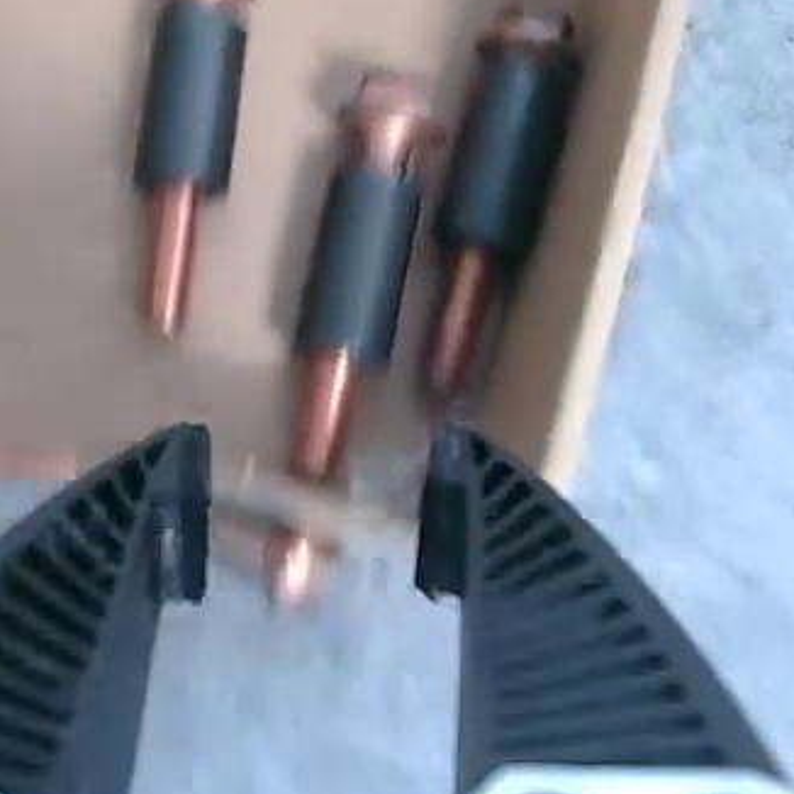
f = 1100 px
Verify: width of the dark cylindrical sleeve seen at (198,45) > 30mm? Reply YES or NO.
NO
how long is the dark cylindrical sleeve seen at (198,45)
(Unit: mm)
32
